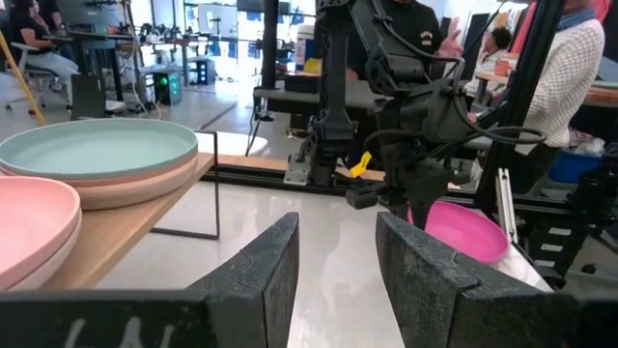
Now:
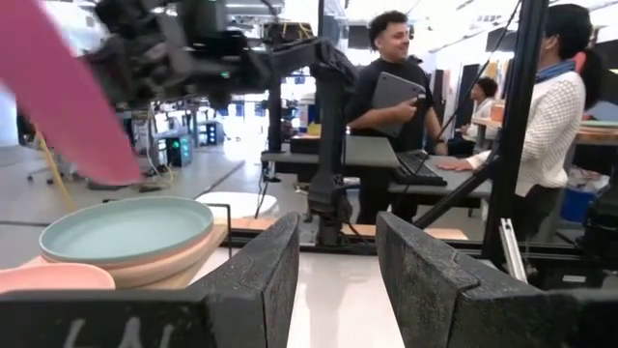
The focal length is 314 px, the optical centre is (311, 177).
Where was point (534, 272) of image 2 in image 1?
[522, 223]
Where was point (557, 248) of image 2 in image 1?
[548, 202]
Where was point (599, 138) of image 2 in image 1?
[600, 99]
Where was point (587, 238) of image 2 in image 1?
[579, 193]
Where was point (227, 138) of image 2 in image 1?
[219, 78]
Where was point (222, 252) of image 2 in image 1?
[207, 186]
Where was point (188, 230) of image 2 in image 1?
[170, 155]
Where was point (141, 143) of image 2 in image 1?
[127, 77]
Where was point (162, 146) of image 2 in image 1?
[150, 82]
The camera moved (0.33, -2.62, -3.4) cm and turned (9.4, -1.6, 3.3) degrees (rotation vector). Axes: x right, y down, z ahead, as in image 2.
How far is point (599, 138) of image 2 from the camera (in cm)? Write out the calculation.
Same point in image 1: (600, 99)
Lens distortion: small
With the camera's turn undone = (600, 99) rotated by (-9.4, 1.6, -3.3) degrees = (604, 134)
Shift in x = 604 − 599 = 5 px, too small to triangulate
Depth ≈ 205.1 cm
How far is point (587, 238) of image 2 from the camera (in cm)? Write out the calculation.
Same point in image 1: (579, 193)
Lens distortion: small
With the camera's turn undone = (579, 193) rotated by (-9.4, 1.6, -3.3) degrees = (602, 230)
Shift in x = 602 − 587 = 15 px
Pixels from centre = 602 − 311 = 291 px
Depth = (focal length × move right − pixels from centre × move ahead) ÷ shift = (314 × 0.33 − 291 × (-3.4)) ÷ 15 = (103.62 − (-989.4)) ÷ 15 = 1093.02 ÷ 15 = 72.9 cm
